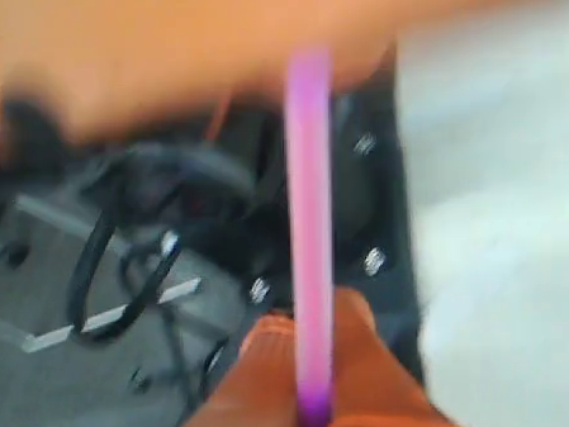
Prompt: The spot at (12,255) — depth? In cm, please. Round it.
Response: 211 cm

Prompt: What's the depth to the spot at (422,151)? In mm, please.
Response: 380 mm

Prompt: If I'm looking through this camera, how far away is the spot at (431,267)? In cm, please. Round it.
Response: 34 cm

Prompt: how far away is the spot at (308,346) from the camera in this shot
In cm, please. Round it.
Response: 8 cm

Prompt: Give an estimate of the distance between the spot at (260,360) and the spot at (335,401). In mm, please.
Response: 14 mm

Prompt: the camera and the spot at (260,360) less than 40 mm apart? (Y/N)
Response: N

